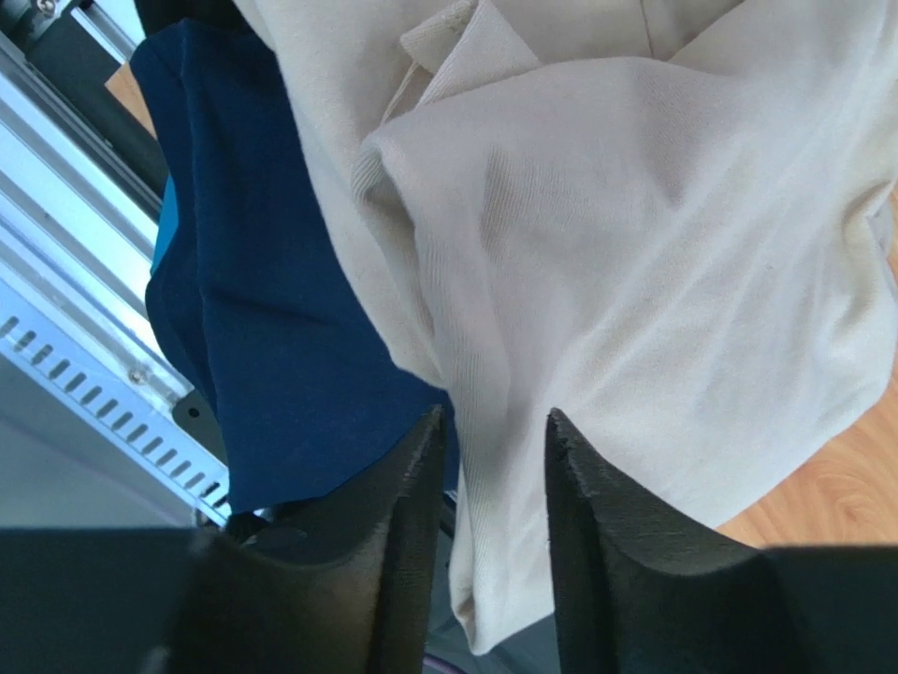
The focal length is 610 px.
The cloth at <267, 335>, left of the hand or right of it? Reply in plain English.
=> The side of the gripper that the cloth at <267, 335> is on is the left.
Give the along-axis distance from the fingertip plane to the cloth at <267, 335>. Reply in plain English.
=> The forward offset of the cloth at <267, 335> from the gripper's fingertips along the gripper's pointing direction is 0.096 meters.
